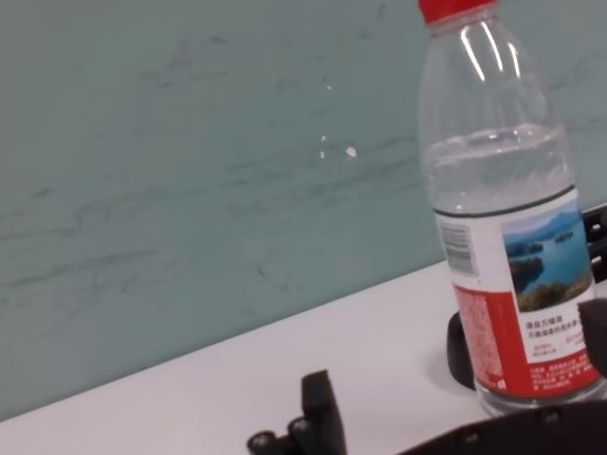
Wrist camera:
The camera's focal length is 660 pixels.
**Question:** Estimate how far from the lens the point at (142, 164) is. Roughly is fine.
**Answer:** About 53 centimetres.

**Question:** Estimate how far from the lens the point at (210, 270) is. Roughly is fine.
**Answer:** About 56 centimetres.

**Question:** Estimate how far from the lens the point at (43, 331) is. Roughly is fine.
**Answer:** About 53 centimetres.

**Question:** Estimate how far from the lens the point at (550, 265) is. Roughly is fine.
**Answer:** About 28 centimetres.

**Question:** Estimate how far from the lens the point at (149, 125) is. Roughly is fine.
**Answer:** About 53 centimetres.

**Question:** Estimate how far from the lens the point at (60, 206) is. Roughly is fine.
**Answer:** About 52 centimetres.

